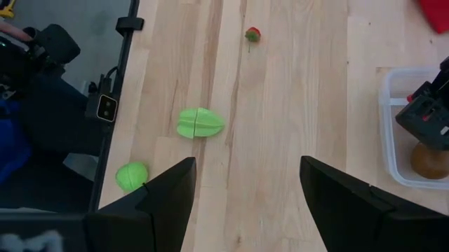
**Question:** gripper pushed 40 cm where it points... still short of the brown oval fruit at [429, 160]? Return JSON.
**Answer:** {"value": false}

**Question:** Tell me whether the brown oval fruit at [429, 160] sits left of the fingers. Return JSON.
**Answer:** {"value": false}

